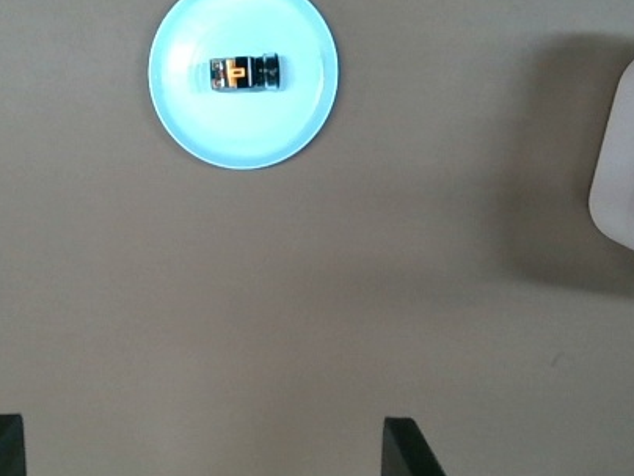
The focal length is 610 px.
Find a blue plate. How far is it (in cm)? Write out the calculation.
Location: (239, 16)
Edge pixels: (149, 72), (336, 72)
Apparent size = 336 - 149 = 187 px
True size: about 18.3 cm
Depth = focal length * true size / apparent size = 610 * 18.3 / 187 = 59.7 cm
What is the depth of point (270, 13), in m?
0.595
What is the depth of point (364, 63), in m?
0.607
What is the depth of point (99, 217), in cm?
64.5
